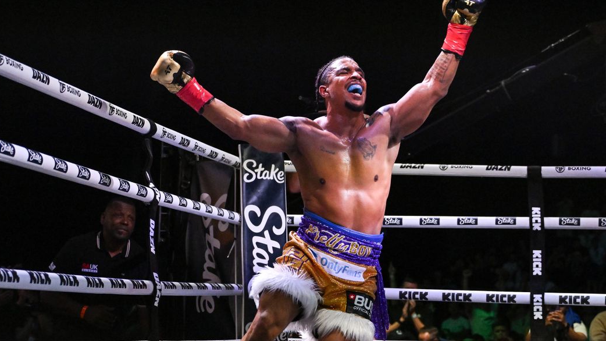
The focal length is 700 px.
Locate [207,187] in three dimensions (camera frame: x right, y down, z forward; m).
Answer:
(-0.46, 0.08, 3.41)

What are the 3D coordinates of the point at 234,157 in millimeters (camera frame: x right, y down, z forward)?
(-332, -63, 3404)

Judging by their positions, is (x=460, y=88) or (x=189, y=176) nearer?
(x=189, y=176)

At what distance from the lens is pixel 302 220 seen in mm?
2751

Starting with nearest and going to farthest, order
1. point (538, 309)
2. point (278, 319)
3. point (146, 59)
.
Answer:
point (278, 319)
point (538, 309)
point (146, 59)

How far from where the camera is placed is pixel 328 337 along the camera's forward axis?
2.53 m

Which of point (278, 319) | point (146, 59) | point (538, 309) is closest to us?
point (278, 319)

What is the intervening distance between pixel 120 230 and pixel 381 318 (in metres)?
1.36

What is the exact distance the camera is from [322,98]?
3.02 metres

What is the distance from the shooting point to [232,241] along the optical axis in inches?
136

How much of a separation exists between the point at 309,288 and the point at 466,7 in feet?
4.21

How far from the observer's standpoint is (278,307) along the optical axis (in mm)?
2538

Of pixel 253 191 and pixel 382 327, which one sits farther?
pixel 253 191

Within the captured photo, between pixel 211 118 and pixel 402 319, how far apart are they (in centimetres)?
367

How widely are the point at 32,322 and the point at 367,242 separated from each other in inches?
155

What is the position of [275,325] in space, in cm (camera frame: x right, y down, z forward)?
(-10, 56, 254)

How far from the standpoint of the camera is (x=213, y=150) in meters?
3.24

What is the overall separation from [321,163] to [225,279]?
1.00 metres

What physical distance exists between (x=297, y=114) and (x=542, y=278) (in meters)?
4.94

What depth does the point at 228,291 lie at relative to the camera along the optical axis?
3.26m

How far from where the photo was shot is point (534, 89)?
7.19 meters

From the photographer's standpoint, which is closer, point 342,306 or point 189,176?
point 342,306

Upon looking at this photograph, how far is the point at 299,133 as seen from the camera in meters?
2.77
